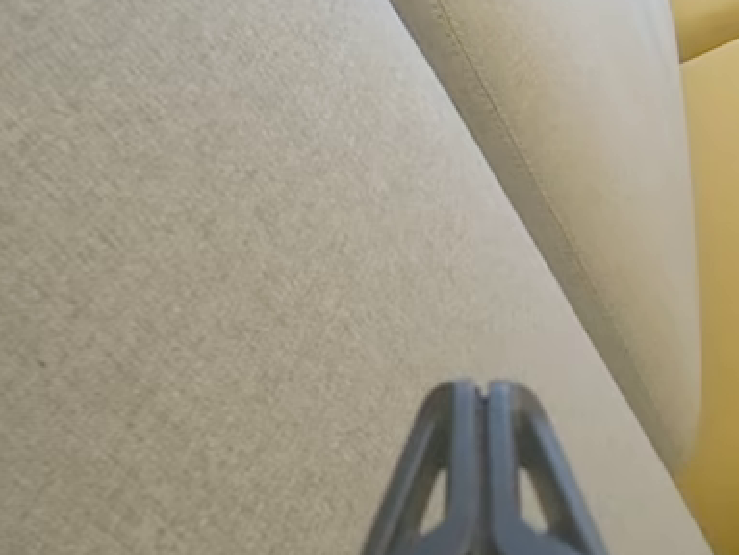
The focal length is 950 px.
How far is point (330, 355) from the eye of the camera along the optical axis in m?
0.274

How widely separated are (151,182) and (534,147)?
47.8 centimetres

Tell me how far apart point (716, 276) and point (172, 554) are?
3.057 feet

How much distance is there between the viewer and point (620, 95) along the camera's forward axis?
90.0 cm

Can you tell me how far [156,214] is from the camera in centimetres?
23.4

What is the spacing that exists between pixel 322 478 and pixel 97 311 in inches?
3.06

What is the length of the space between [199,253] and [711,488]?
695 millimetres

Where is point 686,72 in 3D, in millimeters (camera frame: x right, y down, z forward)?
(505, -328, 1465)

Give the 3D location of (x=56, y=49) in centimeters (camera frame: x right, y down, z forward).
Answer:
(-7.2, -5.3, 22.5)

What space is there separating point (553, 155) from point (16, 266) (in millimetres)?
543

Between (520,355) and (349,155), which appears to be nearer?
(349,155)

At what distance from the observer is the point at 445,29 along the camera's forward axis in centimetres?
62.9

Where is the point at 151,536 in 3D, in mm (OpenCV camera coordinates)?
(-45, 53, 202)

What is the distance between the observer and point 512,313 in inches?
15.85

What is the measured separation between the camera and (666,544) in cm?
51.5

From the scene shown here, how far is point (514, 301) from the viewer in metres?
0.408

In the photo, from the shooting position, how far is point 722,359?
0.923 metres

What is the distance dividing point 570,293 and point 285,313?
50.1 centimetres

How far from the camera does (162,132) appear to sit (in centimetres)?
24.6
